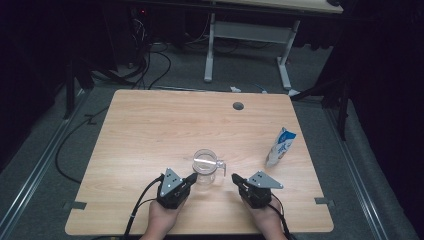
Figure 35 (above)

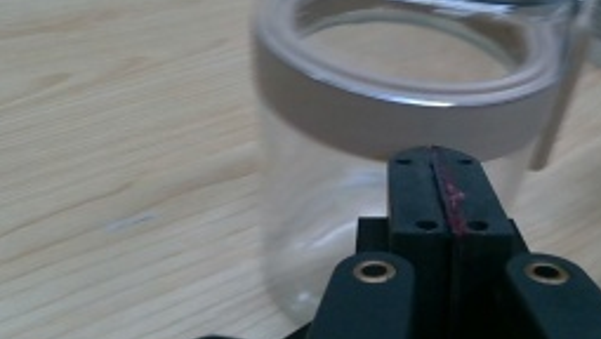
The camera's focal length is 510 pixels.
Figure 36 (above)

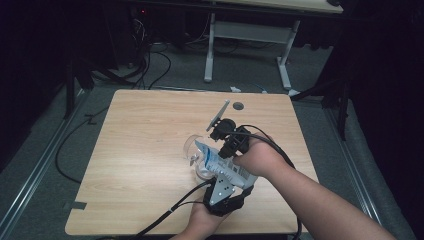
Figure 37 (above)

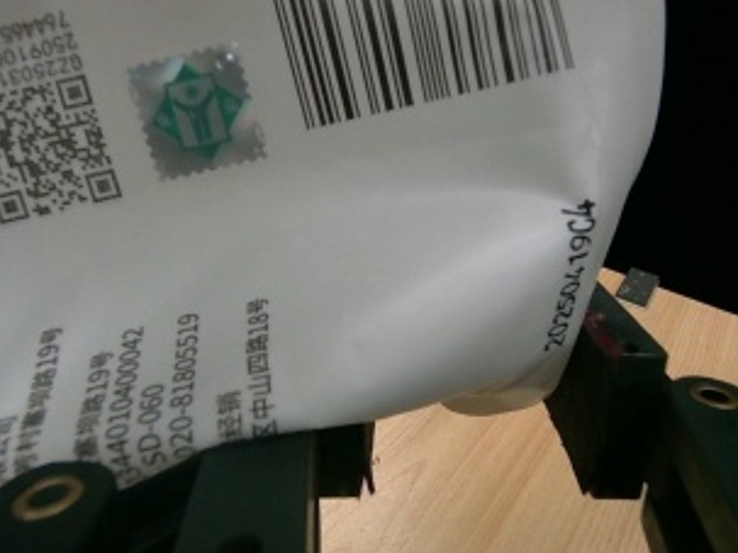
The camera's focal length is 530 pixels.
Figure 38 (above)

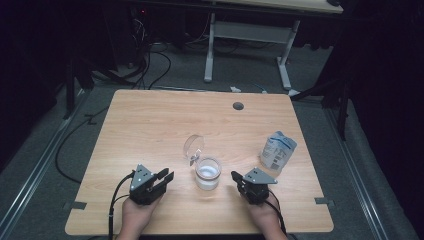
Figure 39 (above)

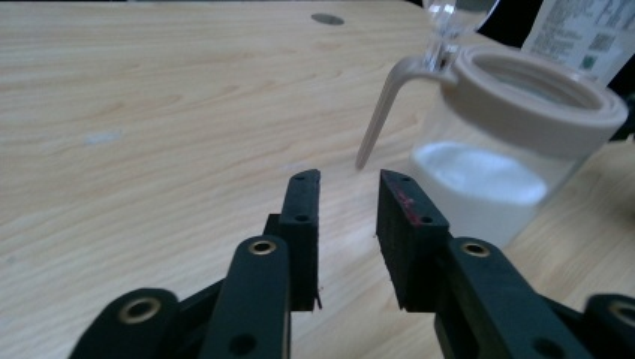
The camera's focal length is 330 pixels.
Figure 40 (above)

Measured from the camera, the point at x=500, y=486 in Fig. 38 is 0.223 m away.
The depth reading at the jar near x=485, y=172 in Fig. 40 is 0.156 m.
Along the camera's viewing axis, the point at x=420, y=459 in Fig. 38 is 0.233 m out.
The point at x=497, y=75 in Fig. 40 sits 0.180 m from the camera.
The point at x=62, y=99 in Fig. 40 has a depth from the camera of 0.236 m.
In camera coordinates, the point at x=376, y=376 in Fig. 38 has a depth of 0.062 m.
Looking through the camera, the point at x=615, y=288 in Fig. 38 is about 0.354 m away.
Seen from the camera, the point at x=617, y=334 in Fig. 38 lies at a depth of 0.073 m.
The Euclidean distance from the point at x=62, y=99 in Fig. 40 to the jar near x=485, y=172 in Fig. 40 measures 0.285 m.
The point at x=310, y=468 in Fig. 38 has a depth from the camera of 0.059 m.
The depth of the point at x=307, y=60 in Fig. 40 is 0.355 m.
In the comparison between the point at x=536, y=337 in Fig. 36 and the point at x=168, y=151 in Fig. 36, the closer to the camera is the point at x=536, y=337 in Fig. 36.
